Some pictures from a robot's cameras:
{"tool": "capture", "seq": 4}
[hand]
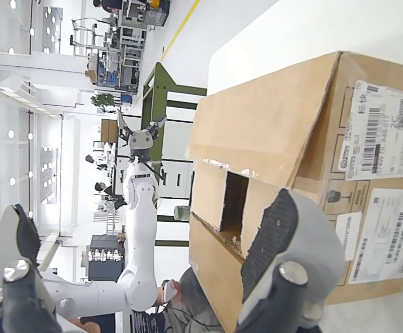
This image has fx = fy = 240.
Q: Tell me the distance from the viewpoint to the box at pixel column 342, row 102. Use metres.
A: 0.22 metres
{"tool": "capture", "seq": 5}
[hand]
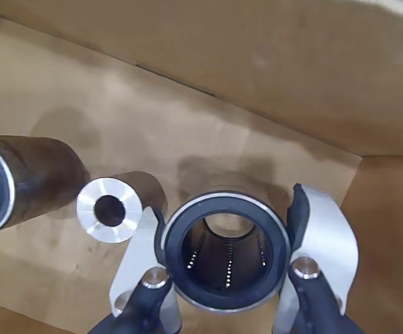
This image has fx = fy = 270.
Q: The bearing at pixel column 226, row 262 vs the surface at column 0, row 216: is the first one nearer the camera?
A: yes
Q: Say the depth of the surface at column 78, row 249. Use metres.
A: 0.21 metres
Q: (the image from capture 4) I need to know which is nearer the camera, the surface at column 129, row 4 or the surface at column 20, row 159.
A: the surface at column 129, row 4
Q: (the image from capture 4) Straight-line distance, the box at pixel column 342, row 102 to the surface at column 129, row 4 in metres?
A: 4.68 metres
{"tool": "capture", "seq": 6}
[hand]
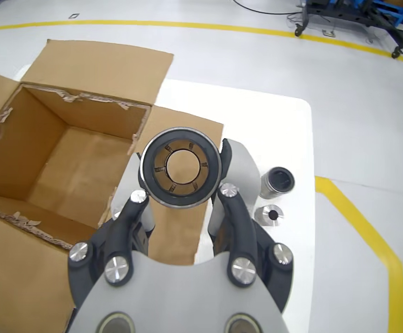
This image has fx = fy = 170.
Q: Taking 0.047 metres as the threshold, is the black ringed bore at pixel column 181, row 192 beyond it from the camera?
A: yes
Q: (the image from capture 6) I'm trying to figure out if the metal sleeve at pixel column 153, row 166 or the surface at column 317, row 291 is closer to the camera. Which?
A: the metal sleeve at pixel column 153, row 166
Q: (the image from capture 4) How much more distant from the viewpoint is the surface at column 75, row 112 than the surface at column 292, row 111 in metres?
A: 5.96 metres
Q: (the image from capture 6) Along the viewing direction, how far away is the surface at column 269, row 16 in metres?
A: 1.66 metres
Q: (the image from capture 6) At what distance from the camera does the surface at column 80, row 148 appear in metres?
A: 0.40 metres
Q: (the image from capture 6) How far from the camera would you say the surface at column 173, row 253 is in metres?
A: 0.20 metres
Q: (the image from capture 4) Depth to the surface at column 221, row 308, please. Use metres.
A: 0.36 metres
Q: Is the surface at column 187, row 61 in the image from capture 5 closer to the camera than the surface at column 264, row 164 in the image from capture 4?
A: yes
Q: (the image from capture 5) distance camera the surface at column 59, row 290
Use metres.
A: 0.22 metres
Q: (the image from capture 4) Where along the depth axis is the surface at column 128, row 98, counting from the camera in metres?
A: 5.85 metres
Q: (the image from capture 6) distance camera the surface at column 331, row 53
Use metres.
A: 1.46 metres
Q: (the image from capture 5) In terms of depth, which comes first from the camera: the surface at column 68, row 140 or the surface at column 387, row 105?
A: the surface at column 387, row 105
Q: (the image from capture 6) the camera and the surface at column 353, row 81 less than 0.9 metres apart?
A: no
